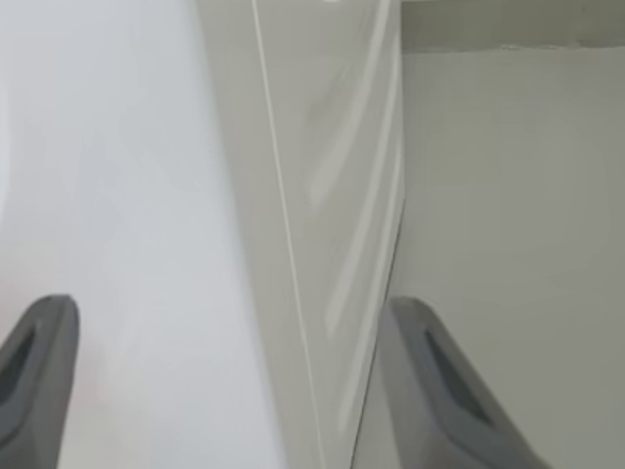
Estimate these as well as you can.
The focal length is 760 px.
(1) Quick one: depth of the washing machine at pixel (x=143, y=106)? A rough figure will do.
Solution: Close to 23 centimeters.
(2) For the spot at (x=472, y=68) and the spot at (x=231, y=133), which is farther from the camera?
Solution: It would be the spot at (x=472, y=68).
(3) Could you tell me how far apart the washing machine at pixel (x=143, y=106) and the spot at (x=472, y=68) really are? A rough figure will do.
Solution: roughly 72 centimeters
